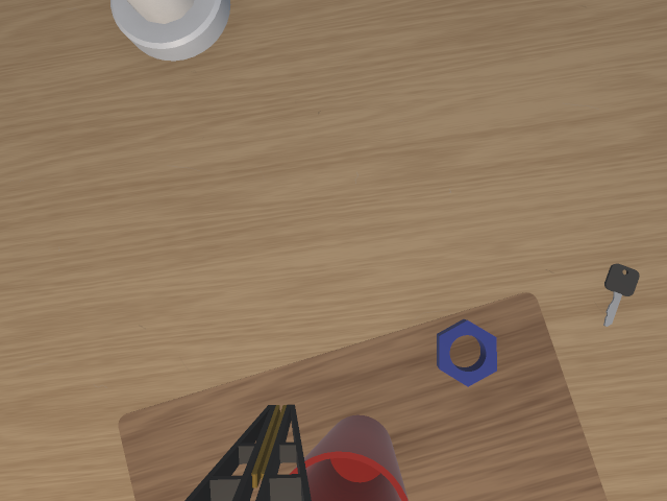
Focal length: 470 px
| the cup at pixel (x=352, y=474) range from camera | 33.1 cm |
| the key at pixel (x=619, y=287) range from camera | 32.3 cm |
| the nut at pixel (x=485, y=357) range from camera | 31.4 cm |
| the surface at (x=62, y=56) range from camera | 40.1 cm |
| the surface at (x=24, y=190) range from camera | 39.2 cm |
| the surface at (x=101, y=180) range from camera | 38.5 cm |
